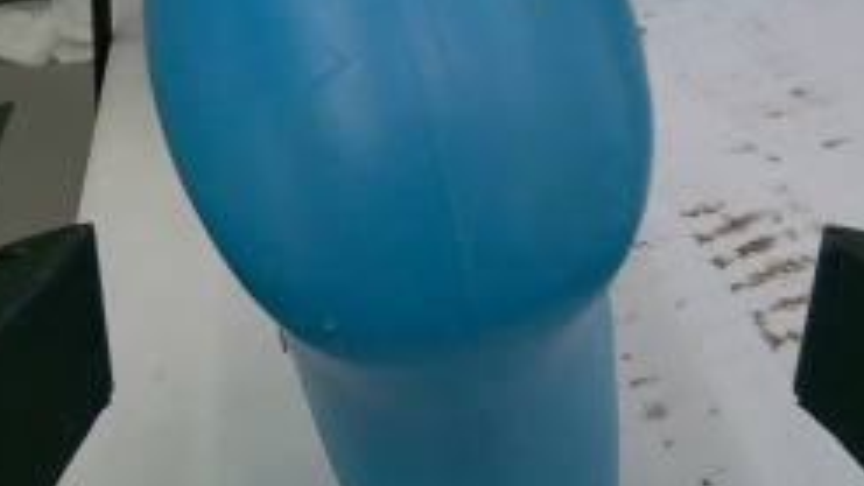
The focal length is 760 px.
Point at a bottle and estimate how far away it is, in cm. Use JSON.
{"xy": [421, 197], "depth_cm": 6.5}
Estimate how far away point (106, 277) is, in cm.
28.9
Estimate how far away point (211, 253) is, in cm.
28.8
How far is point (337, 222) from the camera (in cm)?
6.6
